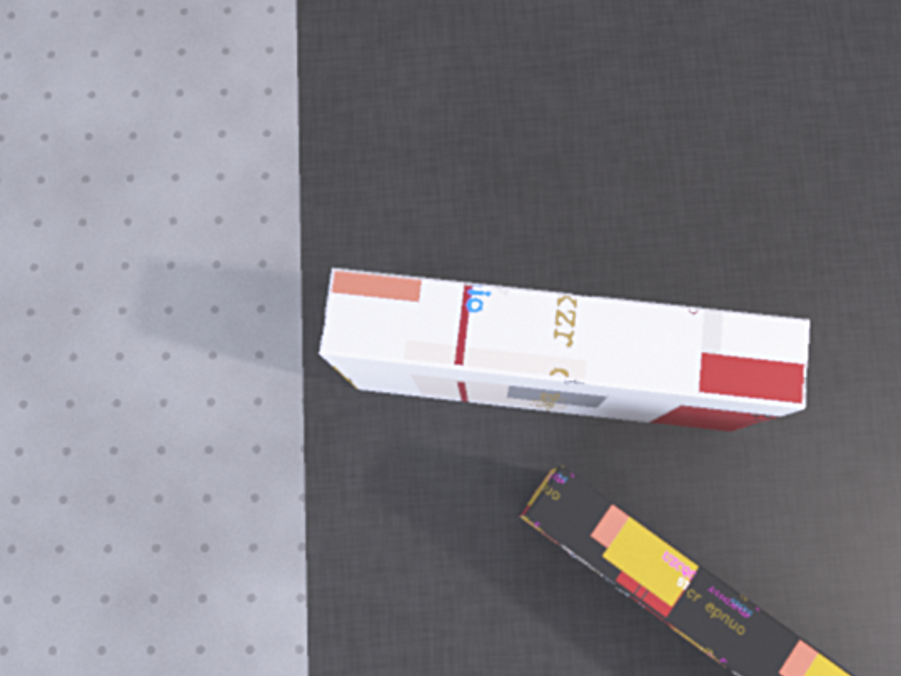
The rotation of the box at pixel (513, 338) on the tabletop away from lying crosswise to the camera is 7°.
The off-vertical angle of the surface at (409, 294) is 90°.
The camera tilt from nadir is 11°.
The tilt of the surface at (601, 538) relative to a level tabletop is 0°.
